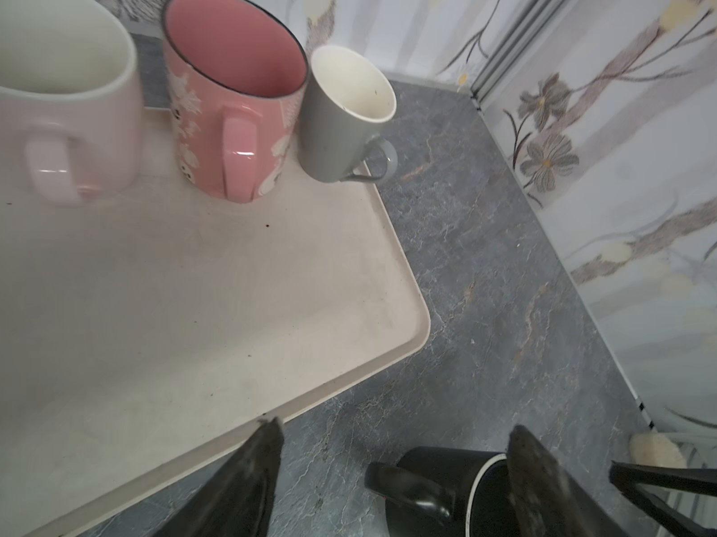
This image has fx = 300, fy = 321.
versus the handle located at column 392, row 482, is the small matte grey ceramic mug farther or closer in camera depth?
Farther
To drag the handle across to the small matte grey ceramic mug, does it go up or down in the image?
Up
